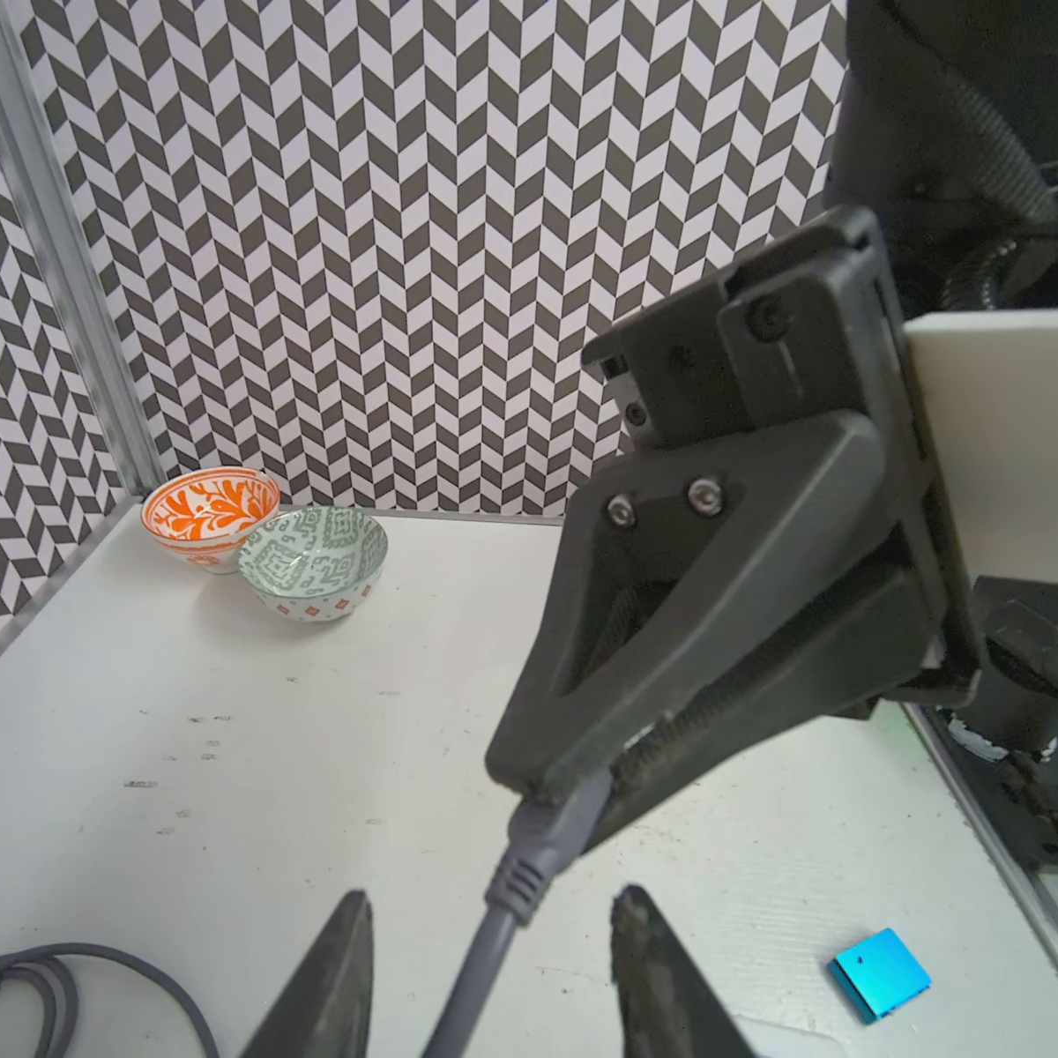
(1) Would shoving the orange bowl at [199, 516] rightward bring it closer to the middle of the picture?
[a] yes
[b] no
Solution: [a] yes
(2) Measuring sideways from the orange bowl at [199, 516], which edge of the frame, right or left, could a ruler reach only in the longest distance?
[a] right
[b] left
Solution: [a] right
